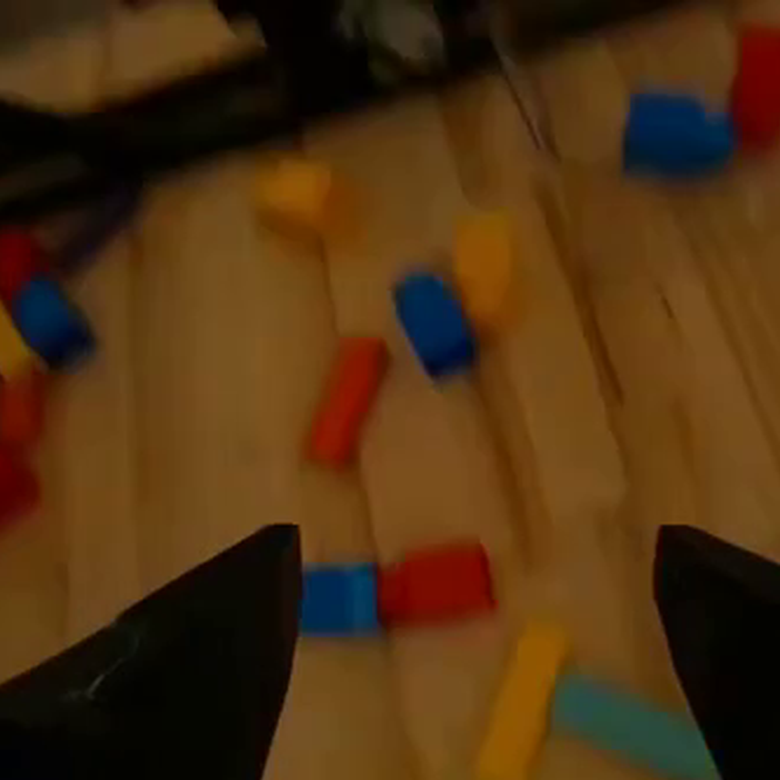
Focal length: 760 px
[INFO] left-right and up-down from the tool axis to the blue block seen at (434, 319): right 0.001 metres and down 0.034 metres
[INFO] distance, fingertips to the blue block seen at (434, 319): 0.304 metres
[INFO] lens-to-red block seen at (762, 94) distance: 0.404 metres
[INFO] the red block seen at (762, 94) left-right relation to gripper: right
